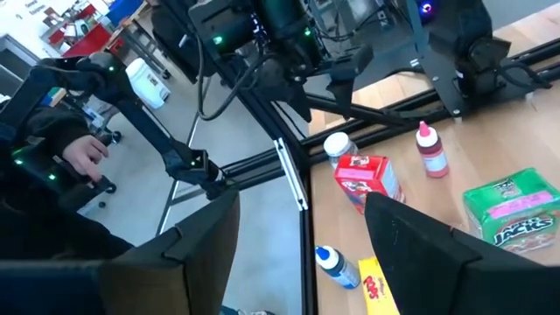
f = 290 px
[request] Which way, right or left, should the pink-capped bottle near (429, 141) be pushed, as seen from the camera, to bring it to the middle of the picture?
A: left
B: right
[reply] A
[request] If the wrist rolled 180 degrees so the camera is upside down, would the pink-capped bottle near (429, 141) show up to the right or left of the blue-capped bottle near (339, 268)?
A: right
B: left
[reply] B
